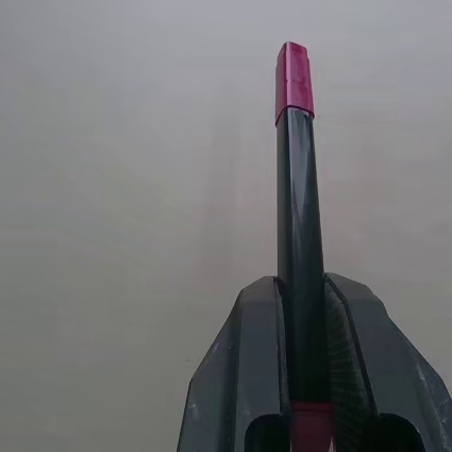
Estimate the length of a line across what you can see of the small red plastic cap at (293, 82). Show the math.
True size ≈ 1.0 cm
Opposite edges: (275, 82), (311, 82)
Apparent size = 311 - 275 = 36 px
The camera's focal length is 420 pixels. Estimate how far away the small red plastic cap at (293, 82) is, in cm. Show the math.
Depth = focal length · true size / apparent size = 420 · 1.0 / 36 = 11.7 cm
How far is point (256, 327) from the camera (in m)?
0.071
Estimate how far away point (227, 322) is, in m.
0.076
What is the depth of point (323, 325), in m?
0.087
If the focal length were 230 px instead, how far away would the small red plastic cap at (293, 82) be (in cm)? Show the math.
Depth = focal length · true size / apparent size = 230 · 1.0 / 36 = 6.4 cm
